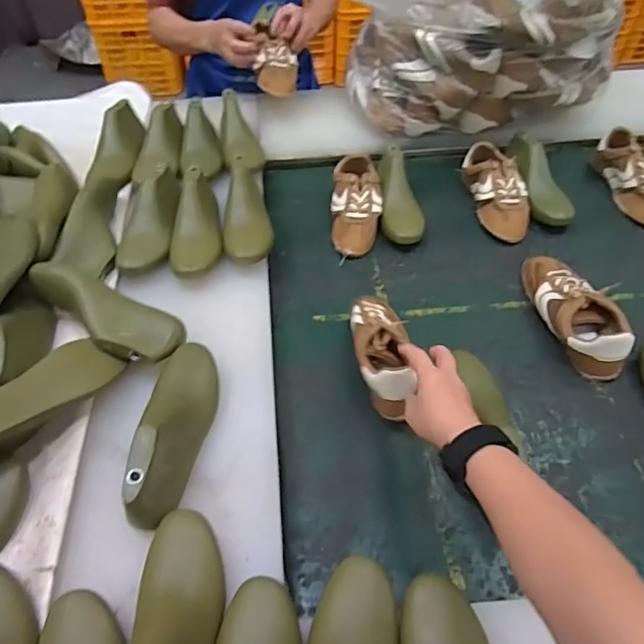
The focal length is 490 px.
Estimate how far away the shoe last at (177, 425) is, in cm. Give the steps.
Opposite edges: (206, 348), (135, 526)
Real span ≈ 21.7 cm
Span in the image = √((206 - 135)² + (526 - 348)²) = 192 px
Distance from the camera = focal length · real span / span in the image = 490 · 21.7 / 192 = 55.4 cm
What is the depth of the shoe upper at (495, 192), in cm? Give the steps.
Opposite edges: (479, 141), (517, 243)
Real span ≈ 19.6 cm
Span in the image = √((517 - 479)² + (243 - 141)²) = 109 px
Distance from the camera = focal length · real span / span in the image = 490 · 19.6 / 109 = 88.1 cm
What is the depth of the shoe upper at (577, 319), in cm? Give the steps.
Opposite edges: (533, 256), (618, 377)
Real span ≈ 21.5 cm
Span in the image = √((618 - 533)² + (377 - 256)²) = 148 px
Distance from the camera = focal length · real span / span in the image = 490 · 21.5 / 148 = 71.2 cm
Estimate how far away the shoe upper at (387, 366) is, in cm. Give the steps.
Opposite edges: (372, 296), (395, 422)
Real span ≈ 17.2 cm
Span in the image = √((395 - 372)² + (422 - 296)²) = 128 px
Distance from the camera = focal length · real span / span in the image = 490 · 17.2 / 128 = 65.8 cm
